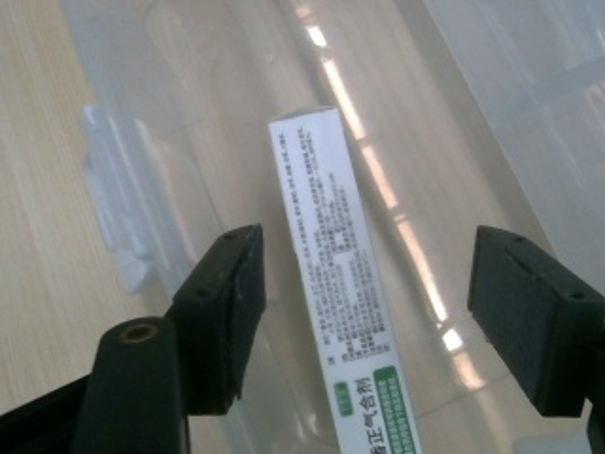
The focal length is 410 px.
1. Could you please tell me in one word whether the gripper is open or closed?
Open
2. How far would I have to move to get from the white carton @ [337, 275] to point [416, 203] in a straight line?
They're about 0.118 metres apart.
3. How far apart are point [78, 314] and point [31, 193] in real space, point to point?
Close to 0.080 metres.
4. depth from camera for point [528, 235]
It's about 0.237 metres away.
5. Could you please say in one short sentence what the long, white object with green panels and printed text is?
It is a slim product box with Chinese writing on it.
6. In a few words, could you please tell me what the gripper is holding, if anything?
Nothing at the moment
7. What's the camera's distance to the white carton @ [337, 275]?
Maybe 0.145 metres.
